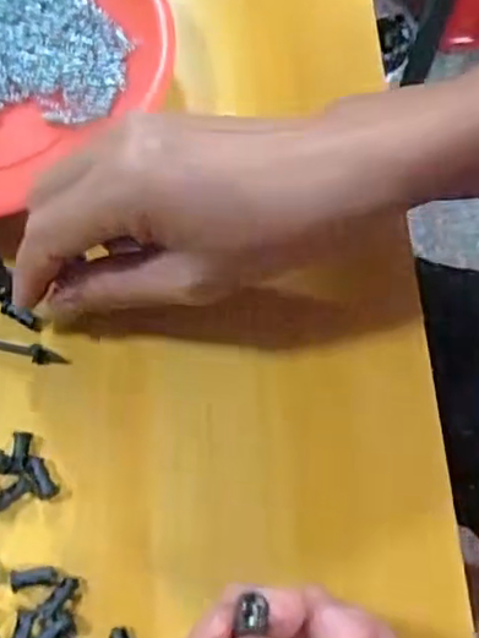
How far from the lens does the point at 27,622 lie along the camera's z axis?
9.90 inches

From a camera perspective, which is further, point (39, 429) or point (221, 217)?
point (39, 429)

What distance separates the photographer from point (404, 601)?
27.0 cm

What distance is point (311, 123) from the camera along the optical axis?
0.872 feet

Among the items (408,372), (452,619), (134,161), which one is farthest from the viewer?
(408,372)

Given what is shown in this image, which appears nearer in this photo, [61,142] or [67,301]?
[67,301]

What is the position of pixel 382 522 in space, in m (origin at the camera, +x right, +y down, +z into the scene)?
(0.055, 0.079, 0.283)

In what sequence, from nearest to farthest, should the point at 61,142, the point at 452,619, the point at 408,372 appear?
1. the point at 452,619
2. the point at 408,372
3. the point at 61,142

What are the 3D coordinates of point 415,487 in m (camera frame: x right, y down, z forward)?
(0.069, 0.067, 0.288)

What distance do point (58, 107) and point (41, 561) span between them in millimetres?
212

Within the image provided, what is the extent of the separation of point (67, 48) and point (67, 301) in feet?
0.503

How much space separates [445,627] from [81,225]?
195 mm

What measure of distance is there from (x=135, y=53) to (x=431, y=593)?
275 mm

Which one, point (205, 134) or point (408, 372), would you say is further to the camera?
point (408, 372)

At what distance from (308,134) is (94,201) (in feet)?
0.261

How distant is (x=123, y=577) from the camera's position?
10.44 inches

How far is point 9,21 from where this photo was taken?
0.362 m

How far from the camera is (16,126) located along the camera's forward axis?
1.131ft

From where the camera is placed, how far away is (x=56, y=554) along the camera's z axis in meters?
0.267

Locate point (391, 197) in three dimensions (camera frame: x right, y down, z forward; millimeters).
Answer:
(53, -42, 256)

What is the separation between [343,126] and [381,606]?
0.578 ft

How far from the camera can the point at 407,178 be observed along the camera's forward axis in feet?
0.836

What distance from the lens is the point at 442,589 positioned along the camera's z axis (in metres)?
0.272
